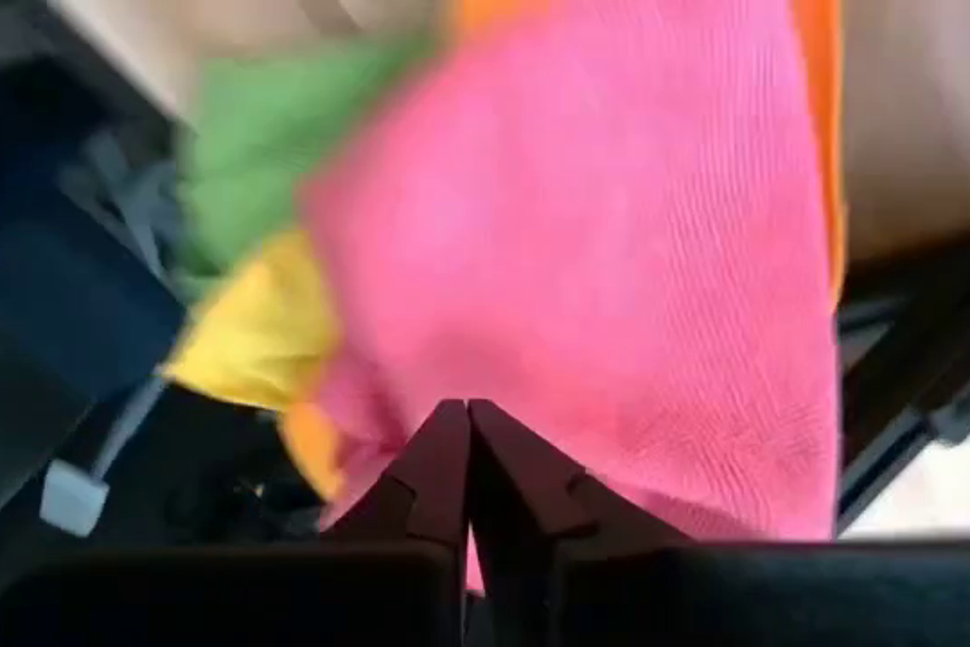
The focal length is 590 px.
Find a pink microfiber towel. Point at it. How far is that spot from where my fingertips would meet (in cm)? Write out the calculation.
Where the fingertips would meet: at (473, 426), depth: about 10.9 cm
Pink microfiber towel: at (568, 223), depth: about 15.2 cm
Ahead = object depth - fingertip depth = 15.2 - 10.9 = 4.3 cm
Right of the fingertips: about 2.9 cm
Down from the fingertips: about -4.5 cm
Distance = sqrt(ahead^2 + right^2 + down^2) = sqrt(4.3^2 + 2.9^2 + (-4.5)^2) = 6.9 cm
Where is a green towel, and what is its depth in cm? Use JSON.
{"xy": [284, 105], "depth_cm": 21.4}
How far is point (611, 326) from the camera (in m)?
0.153
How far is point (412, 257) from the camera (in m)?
0.157
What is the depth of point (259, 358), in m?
0.250
